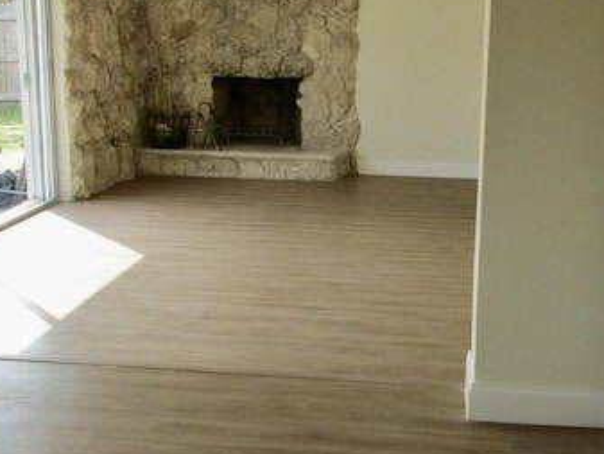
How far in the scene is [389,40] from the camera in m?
7.66

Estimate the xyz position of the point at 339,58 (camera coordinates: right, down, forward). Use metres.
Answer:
(0.39, -1.73, 7.79)

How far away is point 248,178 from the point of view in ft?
25.4

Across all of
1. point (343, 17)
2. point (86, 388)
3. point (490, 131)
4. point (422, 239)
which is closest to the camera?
point (490, 131)

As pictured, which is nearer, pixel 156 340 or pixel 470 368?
pixel 470 368

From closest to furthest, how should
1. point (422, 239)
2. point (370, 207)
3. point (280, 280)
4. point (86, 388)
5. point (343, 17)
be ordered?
point (86, 388) → point (280, 280) → point (422, 239) → point (370, 207) → point (343, 17)

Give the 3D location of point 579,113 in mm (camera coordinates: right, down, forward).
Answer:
(963, -391, 2605)

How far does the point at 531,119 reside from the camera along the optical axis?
2.63 m

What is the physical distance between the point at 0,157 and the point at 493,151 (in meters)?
4.52

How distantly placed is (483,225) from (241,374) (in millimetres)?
1271

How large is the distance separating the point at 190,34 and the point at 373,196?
270 cm

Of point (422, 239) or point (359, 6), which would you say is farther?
point (359, 6)

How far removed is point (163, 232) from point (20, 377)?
96.6 inches

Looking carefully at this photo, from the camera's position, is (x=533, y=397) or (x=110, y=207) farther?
(x=110, y=207)

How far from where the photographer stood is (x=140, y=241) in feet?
18.1

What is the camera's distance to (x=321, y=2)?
303 inches

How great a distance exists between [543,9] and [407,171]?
213 inches

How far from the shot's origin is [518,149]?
2664mm

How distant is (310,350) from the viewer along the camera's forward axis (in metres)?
3.61

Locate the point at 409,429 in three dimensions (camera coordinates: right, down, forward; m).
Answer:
(0.40, 0.75, 2.89)

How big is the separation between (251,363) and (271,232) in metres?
2.32

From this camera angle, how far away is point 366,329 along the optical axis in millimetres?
3858

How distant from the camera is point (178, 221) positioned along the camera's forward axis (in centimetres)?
606
